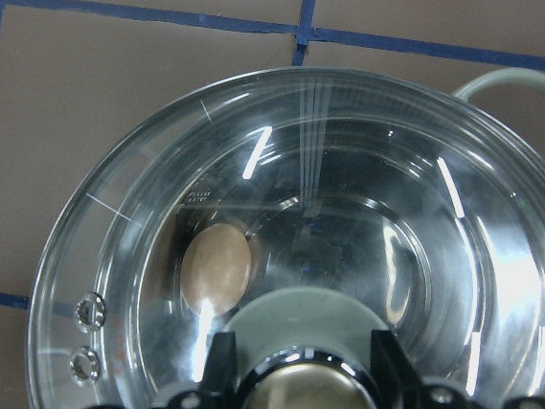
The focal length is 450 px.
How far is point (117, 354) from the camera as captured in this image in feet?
0.710

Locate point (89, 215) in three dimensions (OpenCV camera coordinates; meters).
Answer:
(-0.085, 0.005, 0.208)

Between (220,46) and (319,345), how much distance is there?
0.851 feet

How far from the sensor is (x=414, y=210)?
0.240 meters

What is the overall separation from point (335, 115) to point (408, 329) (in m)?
0.133

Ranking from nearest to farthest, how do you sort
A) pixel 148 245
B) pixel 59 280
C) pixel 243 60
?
pixel 59 280 < pixel 148 245 < pixel 243 60

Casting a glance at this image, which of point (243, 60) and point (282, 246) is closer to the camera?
point (282, 246)

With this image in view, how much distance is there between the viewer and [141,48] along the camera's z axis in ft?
1.118

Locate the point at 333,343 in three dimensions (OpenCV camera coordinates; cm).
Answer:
(2.0, 4.6, 14.8)

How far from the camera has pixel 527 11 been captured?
323 mm

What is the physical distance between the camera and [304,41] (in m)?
0.333

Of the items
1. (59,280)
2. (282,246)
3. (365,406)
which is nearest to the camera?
(365,406)

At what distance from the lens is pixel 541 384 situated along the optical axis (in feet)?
0.694

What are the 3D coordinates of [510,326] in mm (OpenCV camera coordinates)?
(118, 60, 222)

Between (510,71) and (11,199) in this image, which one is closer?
(510,71)

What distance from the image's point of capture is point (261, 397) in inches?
5.19

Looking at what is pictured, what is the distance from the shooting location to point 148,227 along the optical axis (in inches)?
8.76

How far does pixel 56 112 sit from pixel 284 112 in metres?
0.221

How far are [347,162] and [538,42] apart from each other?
0.668 feet

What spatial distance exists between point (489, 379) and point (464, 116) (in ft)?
0.436

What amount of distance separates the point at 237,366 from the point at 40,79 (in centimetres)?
30.5

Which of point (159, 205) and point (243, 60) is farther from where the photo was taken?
point (243, 60)

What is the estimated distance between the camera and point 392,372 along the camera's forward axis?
0.419 feet
